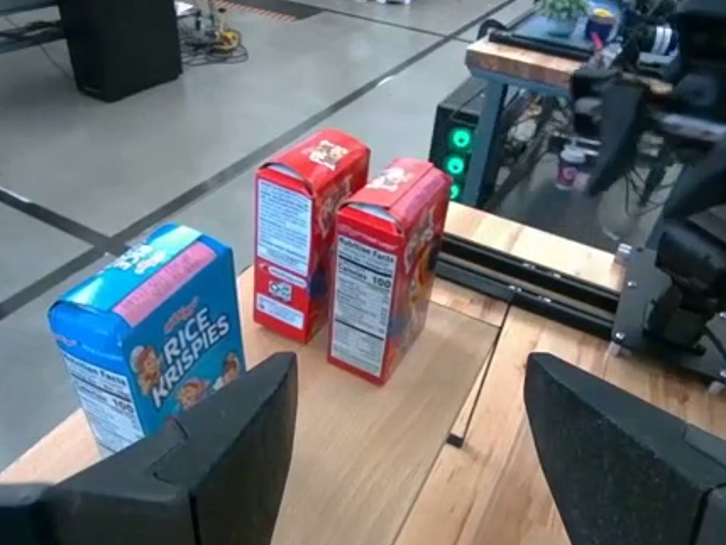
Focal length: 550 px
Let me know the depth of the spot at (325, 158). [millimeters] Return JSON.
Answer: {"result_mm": 325}
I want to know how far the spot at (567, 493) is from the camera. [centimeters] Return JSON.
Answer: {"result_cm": 9}
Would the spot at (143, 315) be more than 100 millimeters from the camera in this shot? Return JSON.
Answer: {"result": true}
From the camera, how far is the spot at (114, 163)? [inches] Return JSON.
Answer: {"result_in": 103}
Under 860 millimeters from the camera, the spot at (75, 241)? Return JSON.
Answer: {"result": false}
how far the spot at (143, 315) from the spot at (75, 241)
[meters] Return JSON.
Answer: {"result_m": 2.16}
